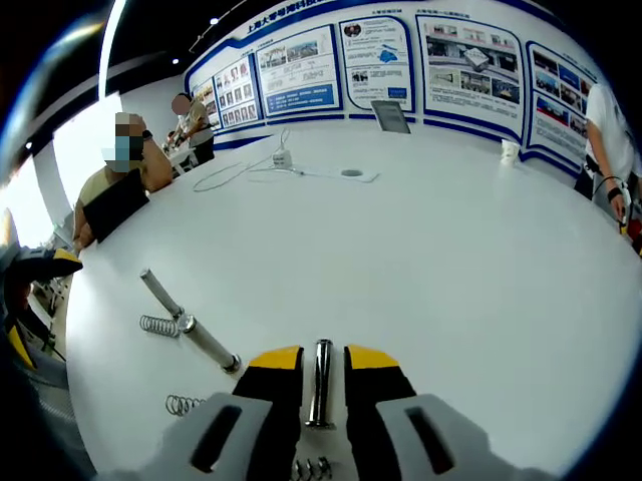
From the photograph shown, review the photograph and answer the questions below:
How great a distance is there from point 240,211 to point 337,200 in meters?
0.151

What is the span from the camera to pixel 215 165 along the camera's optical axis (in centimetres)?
64.0

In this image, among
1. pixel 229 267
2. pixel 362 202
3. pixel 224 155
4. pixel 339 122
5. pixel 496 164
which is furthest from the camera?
pixel 339 122

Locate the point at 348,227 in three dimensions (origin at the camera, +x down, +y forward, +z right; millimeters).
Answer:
(-23, 242, 27)

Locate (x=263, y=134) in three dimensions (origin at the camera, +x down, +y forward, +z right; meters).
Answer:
(-1.649, 2.677, -0.898)

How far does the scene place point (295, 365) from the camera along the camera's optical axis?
0.274ft

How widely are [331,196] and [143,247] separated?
339 millimetres

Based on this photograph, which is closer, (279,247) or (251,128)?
(279,247)

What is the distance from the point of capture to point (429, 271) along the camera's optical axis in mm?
177

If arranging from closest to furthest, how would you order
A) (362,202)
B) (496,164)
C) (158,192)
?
(362,202) < (496,164) < (158,192)

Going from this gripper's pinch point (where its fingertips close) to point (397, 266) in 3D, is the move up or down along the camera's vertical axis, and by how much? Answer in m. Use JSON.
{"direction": "up", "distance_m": 0.045}

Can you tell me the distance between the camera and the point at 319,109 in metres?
2.018

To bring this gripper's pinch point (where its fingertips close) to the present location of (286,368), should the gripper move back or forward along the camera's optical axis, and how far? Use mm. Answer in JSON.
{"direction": "back", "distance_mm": 45}

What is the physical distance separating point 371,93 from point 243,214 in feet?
6.676

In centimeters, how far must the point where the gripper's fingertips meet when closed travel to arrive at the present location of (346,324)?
2.5

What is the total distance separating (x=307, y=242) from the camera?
0.754ft

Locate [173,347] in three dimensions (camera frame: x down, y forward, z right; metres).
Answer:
(0.086, 0.132, -0.131)

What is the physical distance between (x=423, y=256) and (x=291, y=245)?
13.9cm

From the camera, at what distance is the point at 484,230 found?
0.701 feet

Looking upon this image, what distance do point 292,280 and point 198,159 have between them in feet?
8.771

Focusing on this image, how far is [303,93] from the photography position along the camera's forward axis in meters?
1.960

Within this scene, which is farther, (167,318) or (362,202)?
(362,202)

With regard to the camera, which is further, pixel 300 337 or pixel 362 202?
pixel 362 202

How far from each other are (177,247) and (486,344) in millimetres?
372

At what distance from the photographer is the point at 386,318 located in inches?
5.77

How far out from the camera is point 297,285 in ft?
0.597

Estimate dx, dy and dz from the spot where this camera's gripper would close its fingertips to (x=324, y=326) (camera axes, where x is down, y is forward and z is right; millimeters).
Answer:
(-4, 22, -4)
